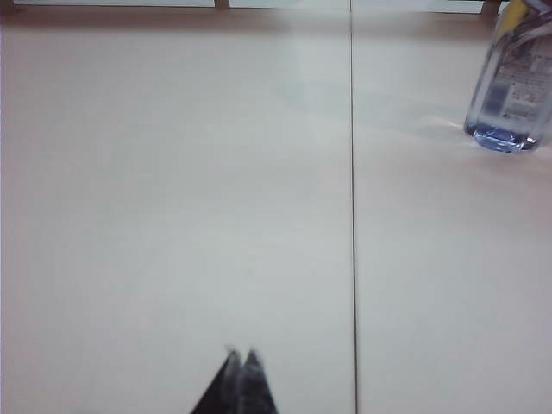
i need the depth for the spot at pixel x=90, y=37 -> The camera is 21.7 in from the spot at pixel x=90, y=37.
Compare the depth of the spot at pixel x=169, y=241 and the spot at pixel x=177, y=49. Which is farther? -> The spot at pixel x=177, y=49 is further.
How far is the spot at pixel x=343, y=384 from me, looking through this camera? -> The depth is 7.6 in.
